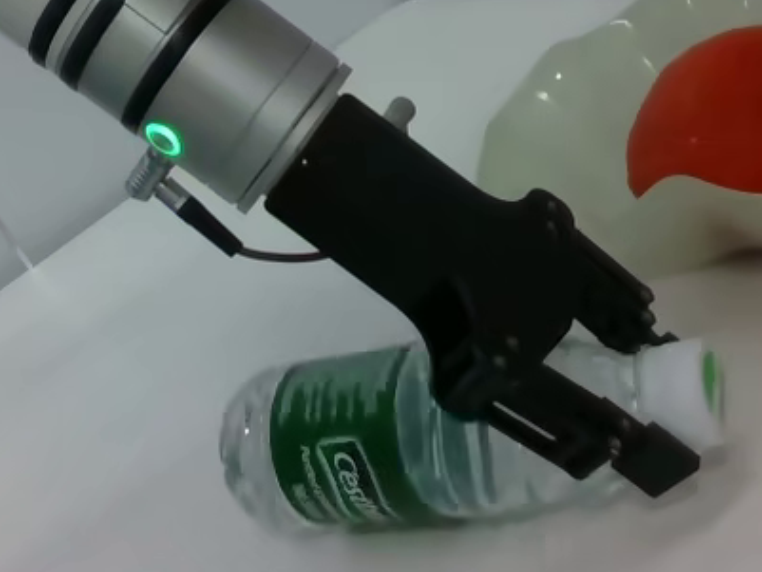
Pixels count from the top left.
Comparing how far the fruit plate and the bottle cap are from the camera, the farther is the fruit plate.
The fruit plate @ x=561, y=133 and the bottle cap @ x=683, y=371 are 21 cm apart.
